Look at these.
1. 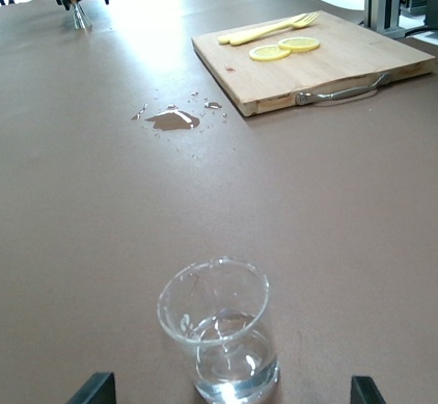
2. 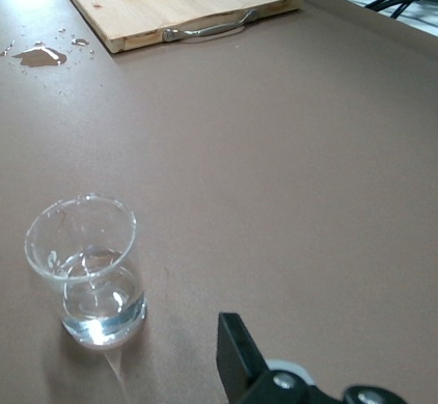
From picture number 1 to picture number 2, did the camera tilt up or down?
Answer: down
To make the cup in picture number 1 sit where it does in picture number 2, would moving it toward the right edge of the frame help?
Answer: no
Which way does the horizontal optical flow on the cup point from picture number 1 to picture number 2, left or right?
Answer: left
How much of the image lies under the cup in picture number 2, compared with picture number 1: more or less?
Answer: more
